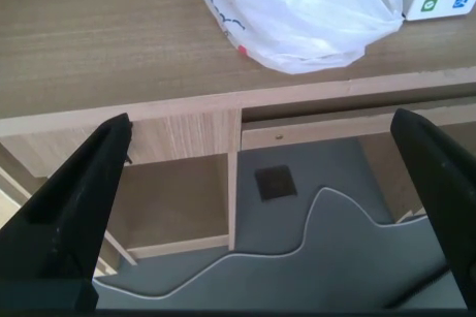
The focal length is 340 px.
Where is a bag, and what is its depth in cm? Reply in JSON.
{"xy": [303, 0], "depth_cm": 31.5}
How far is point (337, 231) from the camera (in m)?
1.00
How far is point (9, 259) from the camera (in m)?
0.07
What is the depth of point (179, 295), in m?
0.89
